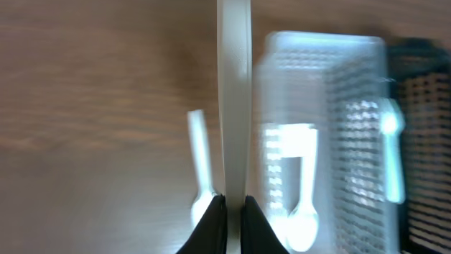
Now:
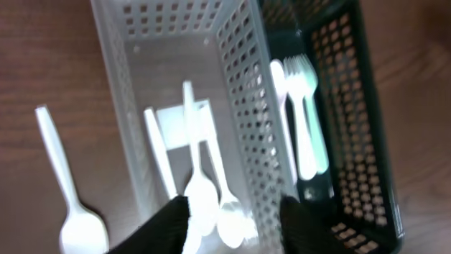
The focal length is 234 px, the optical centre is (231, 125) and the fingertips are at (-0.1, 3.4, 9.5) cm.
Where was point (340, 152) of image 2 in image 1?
[411, 185]
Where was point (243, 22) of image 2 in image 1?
[360, 71]
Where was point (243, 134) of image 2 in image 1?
[334, 156]
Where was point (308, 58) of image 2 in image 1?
[397, 102]
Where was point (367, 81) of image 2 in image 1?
out of view
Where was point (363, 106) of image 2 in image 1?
[442, 150]
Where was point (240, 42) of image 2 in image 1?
[352, 84]
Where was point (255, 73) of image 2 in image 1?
[356, 110]
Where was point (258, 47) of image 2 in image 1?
[373, 93]
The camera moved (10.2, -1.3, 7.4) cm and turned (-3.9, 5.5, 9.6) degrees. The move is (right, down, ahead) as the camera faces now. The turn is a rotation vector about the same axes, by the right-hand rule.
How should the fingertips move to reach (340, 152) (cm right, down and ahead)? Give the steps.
Same point in image 1: (411, 185)
Lens distortion: small
With the camera's turn undone = (411, 185) rotated by (3.9, -5.5, -9.6) degrees = (382, 138)
Shift in x = 382 - 340 = 42 px
Pixels from centre = 382 - 231 = 151 px
Depth = (focal length · move right - pixels from centre · move ahead) / shift = (234 · 10.2 - 151 · 7.4) / 42 = (2386.8 - 1117.4) / 42 = 1269.4 / 42 = 30.2 cm
Right of the camera ≈ 14.2 cm
Down from the camera ≈ 3.4 cm
Offset = (right, down, depth) - fingertips = (14.2, 3.4, 30.2) - (-0.1, 3.4, 9.5) = (14.3, 0.0, 20.7) cm
Would the fingertips close on that exact spot? no
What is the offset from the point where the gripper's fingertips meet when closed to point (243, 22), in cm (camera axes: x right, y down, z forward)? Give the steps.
Same point in image 1: (360, 71)
Lens distortion: small
With the camera's turn undone = (360, 71) rotated by (3.9, -5.5, -9.6) degrees = (323, 38)
Shift in x = 323 - 243 = 80 px
Pixels from centre = 323 - 231 = 92 px
Depth = (focal length · move right - pixels from centre · move ahead) / shift = (234 · 10.2 - 92 · 7.4) / 80 = (2386.8 - 680.8) / 80 = 1706 / 80 = 21.3 cm
Right of the camera = (x - centre x) · depth / focal length = (243 - 231) · 21.3 / 234 = 1.1 cm
Down from the camera = (y - centre y) · depth / focal length = (22 - 125) · 21.3 / 234 = -9.4 cm
Offset = (right, down, depth) - fingertips = (1.1, -9.4, 21.3) - (-0.1, 3.4, 9.5) = (1.2, -12.8, 11.8) cm
Would the fingertips close on that exact spot? no
